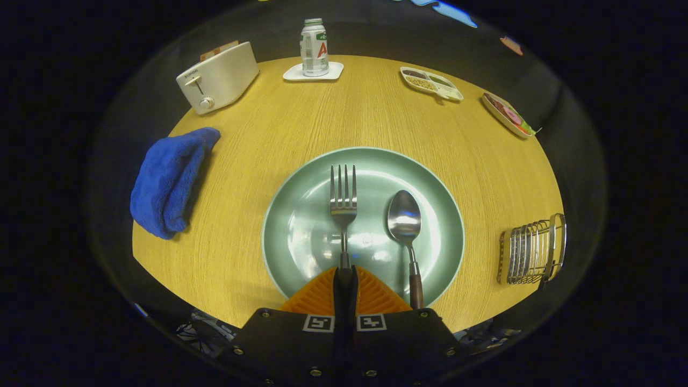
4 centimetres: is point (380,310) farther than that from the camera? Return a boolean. True
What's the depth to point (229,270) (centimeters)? 13.5 centimetres
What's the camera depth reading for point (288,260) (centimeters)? 13.8 centimetres
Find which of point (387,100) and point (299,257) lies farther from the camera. Point (387,100)
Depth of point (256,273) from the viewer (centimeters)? 13.8 centimetres
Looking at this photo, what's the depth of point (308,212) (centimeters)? 16.0 centimetres
